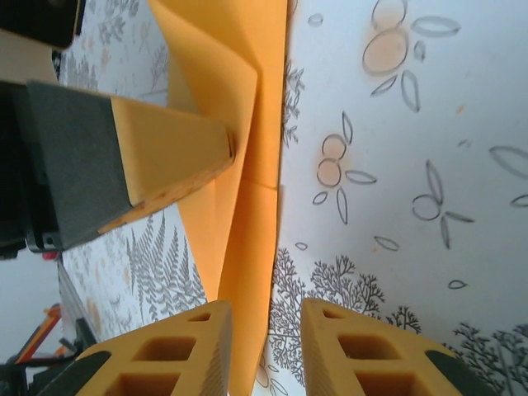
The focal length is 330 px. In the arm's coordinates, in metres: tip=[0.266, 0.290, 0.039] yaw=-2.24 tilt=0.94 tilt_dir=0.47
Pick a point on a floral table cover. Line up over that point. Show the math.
Floral table cover: at (404, 230)
Going straight down, the gripper lands at: (324, 293)
Offset right in the image ≈ 0.027 m
Offset up in the image ≈ 0.026 m
Image right, in the arm's axes = (cos(yaw), sin(yaw)) = (cos(-2.24), sin(-2.24)) = (-0.620, -0.784)
Image up, in the arm's axes = (-sin(yaw), cos(yaw)) = (0.784, -0.620)
Move = offset right · image right + offset up · image up = 0.027 · (-0.620, -0.784) + 0.026 · (0.784, -0.620) = (0.004, -0.037) m
Goal = tip + move = (0.266, 0.290) + (0.004, -0.037) = (0.270, 0.253) m
Length of the move = √(0.004² + (-0.037)²) = 0.037 m
Lined up before moving (within 0.02 m)? 0.037 ≥ 0.02, so no
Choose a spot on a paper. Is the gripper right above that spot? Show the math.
Paper: at (224, 40)
Going straight down, the gripper lands at: (324, 293)
Offset right in the image ≈ -0.044 m
Offset up in the image ≈ 0.091 m
Image right, in the arm's axes = (cos(yaw), sin(yaw)) = (cos(-2.24), sin(-2.24)) = (-0.620, -0.784)
Image up, in the arm's axes = (-sin(yaw), cos(yaw)) = (0.784, -0.620)
Move = offset right · image right + offset up · image up = -0.044 · (-0.620, -0.784) + 0.091 · (0.784, -0.620) = (0.099, -0.022) m
Goal = tip + move = (0.266, 0.290) + (0.099, -0.022) = (0.365, 0.268) m
Length of the move = √(0.099² + (-0.022)²) = 0.101 m
Lined up (within 0.02 m)? 0.101 ≥ 0.02, so no
